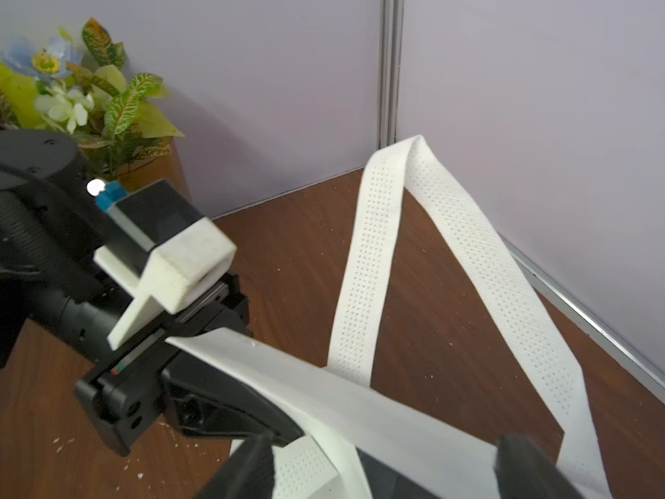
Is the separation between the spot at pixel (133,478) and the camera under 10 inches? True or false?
false

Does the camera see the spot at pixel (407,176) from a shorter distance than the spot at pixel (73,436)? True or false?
true

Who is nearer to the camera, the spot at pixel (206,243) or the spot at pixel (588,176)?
the spot at pixel (206,243)

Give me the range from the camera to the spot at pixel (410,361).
about 19.0 inches

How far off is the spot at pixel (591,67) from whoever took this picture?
about 15.3 inches

